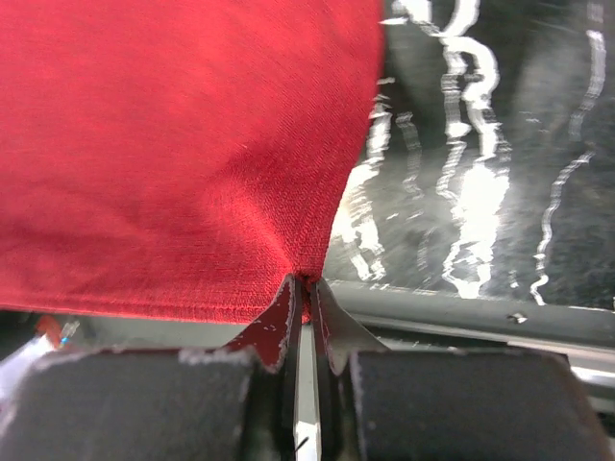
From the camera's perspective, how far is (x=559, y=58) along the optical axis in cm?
16.0

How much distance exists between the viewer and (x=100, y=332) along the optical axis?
16.37 inches

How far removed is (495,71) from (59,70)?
0.844 ft

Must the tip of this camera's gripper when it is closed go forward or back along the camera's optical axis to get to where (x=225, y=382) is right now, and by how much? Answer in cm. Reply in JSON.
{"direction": "back", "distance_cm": 11.0}

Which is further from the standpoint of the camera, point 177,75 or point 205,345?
point 205,345

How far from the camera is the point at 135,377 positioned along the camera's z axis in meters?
0.032

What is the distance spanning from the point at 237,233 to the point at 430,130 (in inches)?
4.40

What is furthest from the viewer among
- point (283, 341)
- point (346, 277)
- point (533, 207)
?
point (346, 277)

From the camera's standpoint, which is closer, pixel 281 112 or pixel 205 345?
pixel 281 112

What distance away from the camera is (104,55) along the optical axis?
229 mm

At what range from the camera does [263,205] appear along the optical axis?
176 mm

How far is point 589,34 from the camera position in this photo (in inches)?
6.04

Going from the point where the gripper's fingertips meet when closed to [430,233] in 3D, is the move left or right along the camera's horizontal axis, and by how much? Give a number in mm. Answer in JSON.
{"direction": "right", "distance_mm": 72}

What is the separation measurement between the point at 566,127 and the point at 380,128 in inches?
3.41

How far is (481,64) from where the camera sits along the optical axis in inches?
6.77

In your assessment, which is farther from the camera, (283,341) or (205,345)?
(205,345)

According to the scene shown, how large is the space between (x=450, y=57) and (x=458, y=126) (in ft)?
0.108

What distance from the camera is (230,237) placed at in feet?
0.605

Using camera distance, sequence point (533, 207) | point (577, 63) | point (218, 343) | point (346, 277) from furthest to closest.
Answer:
point (218, 343) > point (346, 277) > point (533, 207) > point (577, 63)

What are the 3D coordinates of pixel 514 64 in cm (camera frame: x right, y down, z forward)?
(9.1, -7.7, 16.8)

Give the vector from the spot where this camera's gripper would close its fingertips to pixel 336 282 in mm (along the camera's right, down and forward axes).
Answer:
(20, 14, 115)

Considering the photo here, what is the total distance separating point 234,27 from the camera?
7.81 inches

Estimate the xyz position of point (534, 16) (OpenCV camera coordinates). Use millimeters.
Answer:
(94, -92, 157)

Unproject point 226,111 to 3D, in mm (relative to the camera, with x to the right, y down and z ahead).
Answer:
(-49, -71, 216)

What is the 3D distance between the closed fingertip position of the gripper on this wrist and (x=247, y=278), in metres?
0.034

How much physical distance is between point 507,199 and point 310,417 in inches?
10.10

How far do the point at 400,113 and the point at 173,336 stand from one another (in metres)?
0.295
